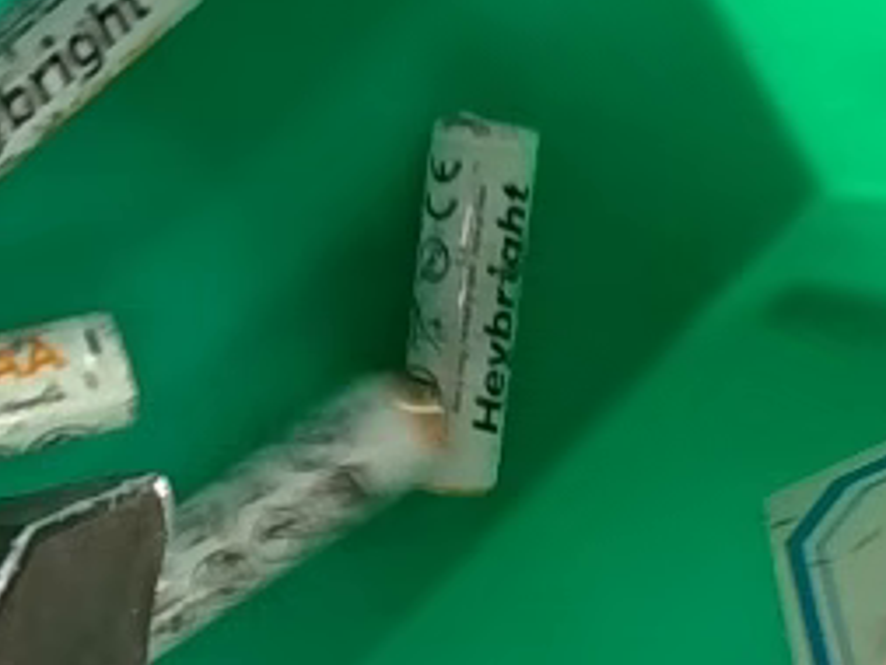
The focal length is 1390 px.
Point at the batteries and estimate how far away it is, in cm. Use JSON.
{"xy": [481, 299], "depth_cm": 21.0}
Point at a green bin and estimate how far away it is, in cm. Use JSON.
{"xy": [796, 43], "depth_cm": 21.6}
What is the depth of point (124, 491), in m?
0.096
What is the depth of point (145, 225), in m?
0.196
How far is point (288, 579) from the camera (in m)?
0.221
